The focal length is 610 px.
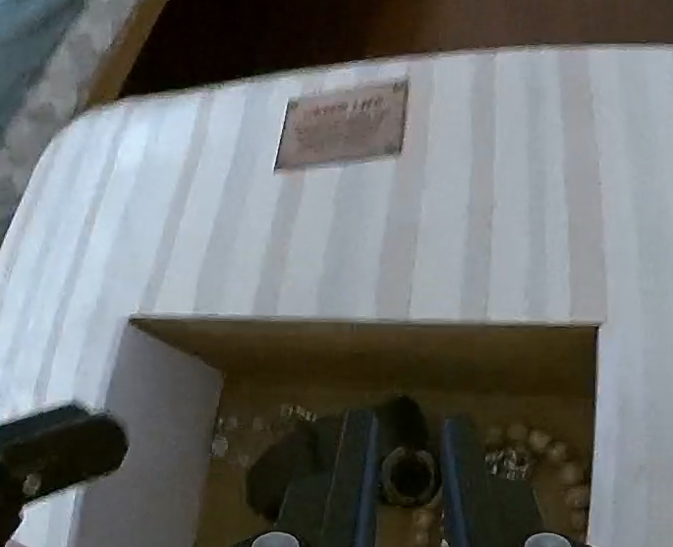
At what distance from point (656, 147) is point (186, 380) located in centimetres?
22.9

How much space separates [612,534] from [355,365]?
0.369ft

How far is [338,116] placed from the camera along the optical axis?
0.324m

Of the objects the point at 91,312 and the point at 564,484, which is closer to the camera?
the point at 564,484

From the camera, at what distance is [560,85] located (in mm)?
270

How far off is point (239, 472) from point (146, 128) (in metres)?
0.254

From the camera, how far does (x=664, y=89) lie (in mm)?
245

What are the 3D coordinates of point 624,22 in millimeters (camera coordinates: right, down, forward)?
(441, -399, 816)

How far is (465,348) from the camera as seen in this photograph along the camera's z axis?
0.182 meters

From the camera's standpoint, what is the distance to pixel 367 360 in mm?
213

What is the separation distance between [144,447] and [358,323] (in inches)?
4.40

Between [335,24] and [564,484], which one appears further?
[335,24]

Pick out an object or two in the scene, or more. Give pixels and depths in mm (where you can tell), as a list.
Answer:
- yellow bead bracelet (561, 468)
- open cardboard box (163, 424): 241 mm

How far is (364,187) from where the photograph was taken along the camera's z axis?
0.296 m

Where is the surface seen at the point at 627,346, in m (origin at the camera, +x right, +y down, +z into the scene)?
(0.109, 0.028, 0.209)

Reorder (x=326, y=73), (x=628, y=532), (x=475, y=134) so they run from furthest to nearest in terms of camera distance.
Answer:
(x=326, y=73) → (x=475, y=134) → (x=628, y=532)

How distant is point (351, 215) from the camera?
29.2 centimetres

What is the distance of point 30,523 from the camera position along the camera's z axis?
0.304 meters
